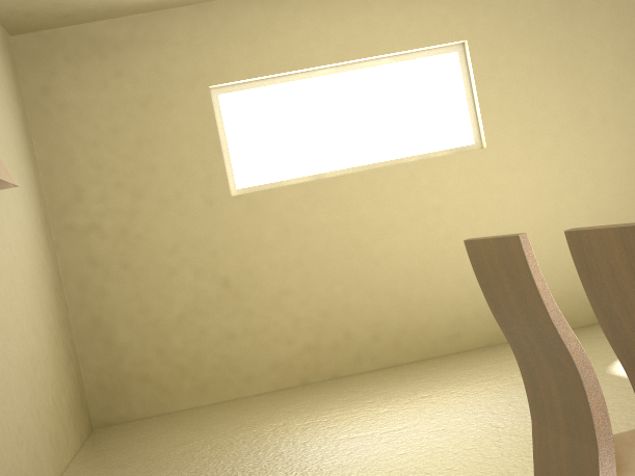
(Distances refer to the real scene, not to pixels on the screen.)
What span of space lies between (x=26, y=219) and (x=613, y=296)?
505cm

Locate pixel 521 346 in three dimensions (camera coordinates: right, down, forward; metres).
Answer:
(0.48, 0.25, 2.15)

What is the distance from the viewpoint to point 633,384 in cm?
164

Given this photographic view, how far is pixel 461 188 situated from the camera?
7244 millimetres

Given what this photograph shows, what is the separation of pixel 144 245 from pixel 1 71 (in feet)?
5.27

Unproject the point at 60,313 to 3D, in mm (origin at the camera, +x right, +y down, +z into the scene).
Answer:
(-1833, 537, 6519)

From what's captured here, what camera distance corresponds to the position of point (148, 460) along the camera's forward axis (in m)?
5.33

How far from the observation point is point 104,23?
6.96 meters

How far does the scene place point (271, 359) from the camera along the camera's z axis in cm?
704

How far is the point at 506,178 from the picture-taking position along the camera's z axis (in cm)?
729

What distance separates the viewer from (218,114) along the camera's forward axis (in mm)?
7132

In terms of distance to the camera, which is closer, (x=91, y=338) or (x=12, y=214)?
(x=12, y=214)

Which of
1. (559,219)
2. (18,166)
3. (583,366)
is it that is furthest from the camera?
(559,219)

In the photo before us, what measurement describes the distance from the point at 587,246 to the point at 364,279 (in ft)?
18.3

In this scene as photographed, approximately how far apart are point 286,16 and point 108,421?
11.0 ft

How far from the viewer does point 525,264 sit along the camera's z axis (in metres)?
1.89

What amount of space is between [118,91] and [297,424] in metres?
2.96

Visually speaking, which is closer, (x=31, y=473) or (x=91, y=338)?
(x=31, y=473)

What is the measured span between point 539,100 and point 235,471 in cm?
412

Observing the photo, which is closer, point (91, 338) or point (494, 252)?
point (494, 252)

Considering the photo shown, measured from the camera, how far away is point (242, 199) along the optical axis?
7.04 meters

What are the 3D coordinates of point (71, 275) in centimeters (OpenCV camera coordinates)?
(-185, 29, 688)

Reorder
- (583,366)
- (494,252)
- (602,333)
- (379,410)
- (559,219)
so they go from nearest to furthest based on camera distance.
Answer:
(583,366), (494,252), (379,410), (602,333), (559,219)
